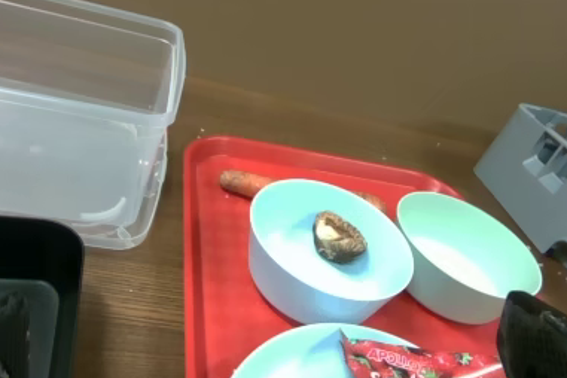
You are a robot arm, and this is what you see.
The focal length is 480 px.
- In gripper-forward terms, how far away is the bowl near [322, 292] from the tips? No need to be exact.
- 150 mm
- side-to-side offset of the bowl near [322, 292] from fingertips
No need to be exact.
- 32 mm right
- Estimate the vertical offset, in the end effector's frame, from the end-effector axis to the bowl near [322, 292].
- 133 mm down
